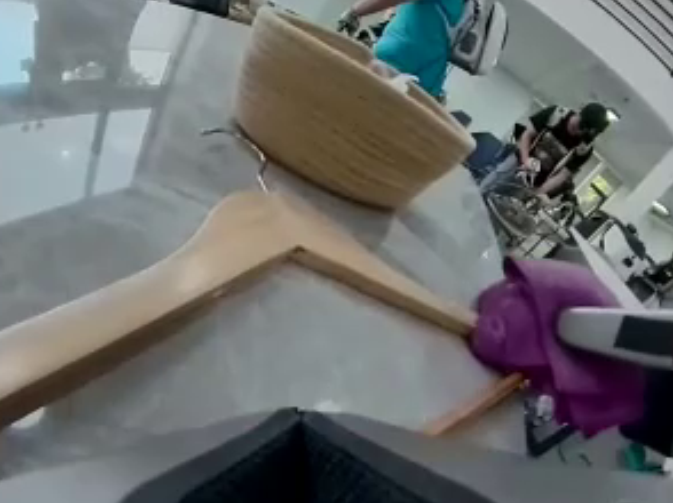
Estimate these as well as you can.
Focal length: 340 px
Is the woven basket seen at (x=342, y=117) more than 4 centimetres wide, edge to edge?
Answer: yes
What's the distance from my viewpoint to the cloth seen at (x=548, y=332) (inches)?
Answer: I'd estimate 7.6 inches.
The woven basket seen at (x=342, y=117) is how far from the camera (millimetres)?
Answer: 227 millimetres or so.
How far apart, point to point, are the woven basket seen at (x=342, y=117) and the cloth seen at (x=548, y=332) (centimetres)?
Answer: Close to 20.0 centimetres.
